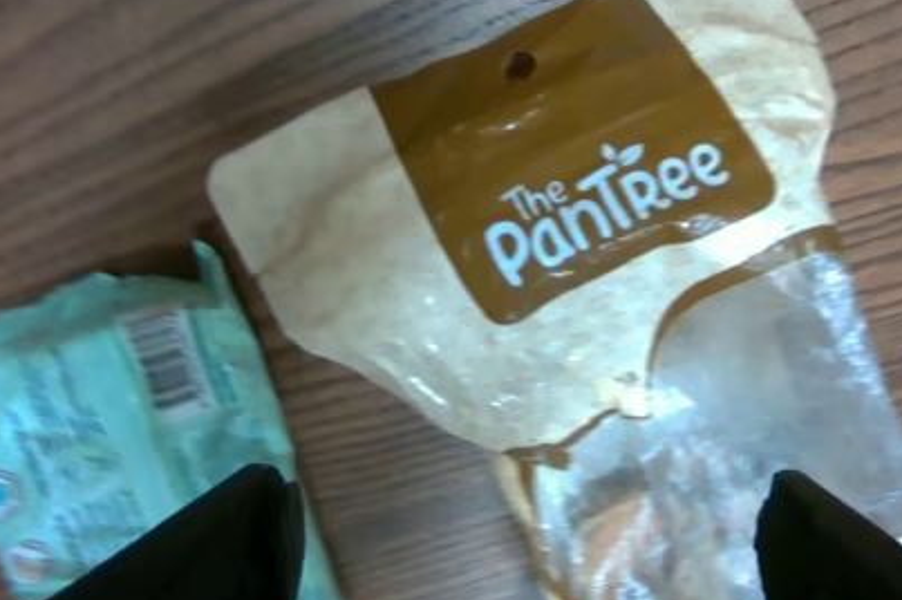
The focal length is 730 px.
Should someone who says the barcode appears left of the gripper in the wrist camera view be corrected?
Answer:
no
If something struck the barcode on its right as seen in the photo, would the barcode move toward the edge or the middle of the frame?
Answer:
the edge
